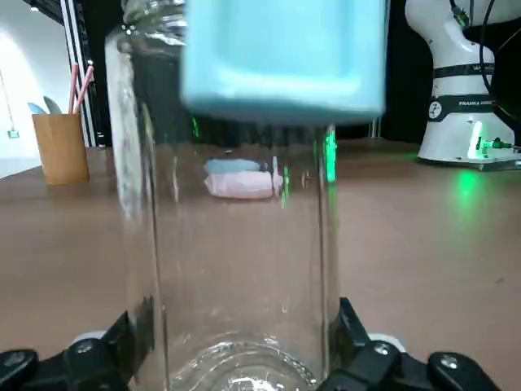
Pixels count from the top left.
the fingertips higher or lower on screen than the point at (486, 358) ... Higher
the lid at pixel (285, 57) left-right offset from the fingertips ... Right by 15 millimetres
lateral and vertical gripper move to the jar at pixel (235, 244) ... Left by 2 millimetres, up by 36 millimetres
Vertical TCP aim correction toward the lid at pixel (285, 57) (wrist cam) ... Up
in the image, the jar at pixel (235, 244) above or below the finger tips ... Above
